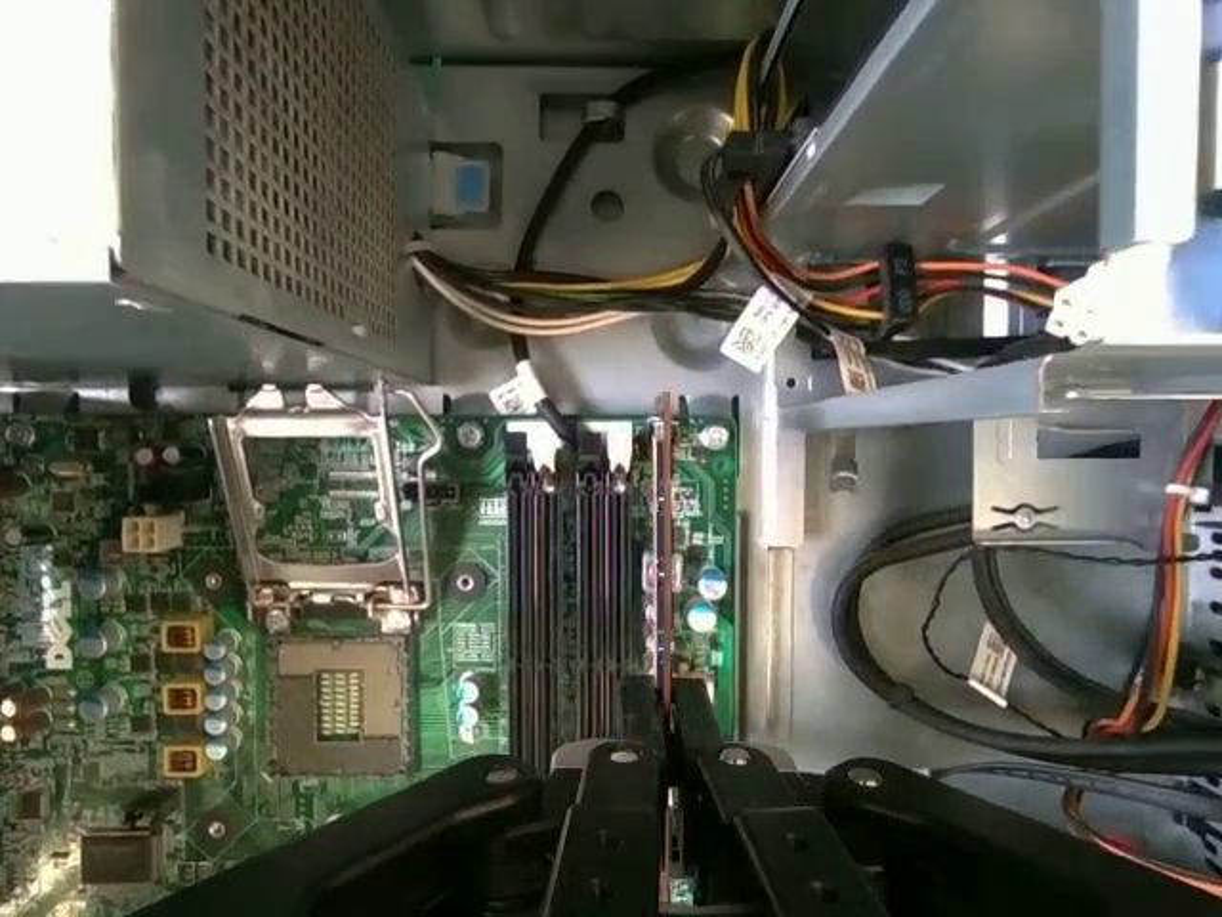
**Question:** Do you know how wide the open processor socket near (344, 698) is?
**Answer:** Close to 3.9cm.

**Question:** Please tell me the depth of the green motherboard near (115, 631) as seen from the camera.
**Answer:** About 22.2cm.

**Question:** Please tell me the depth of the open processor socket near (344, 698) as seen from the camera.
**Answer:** Around 22.4cm.

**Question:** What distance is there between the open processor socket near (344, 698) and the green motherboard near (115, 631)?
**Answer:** Estimated: 7.1cm.

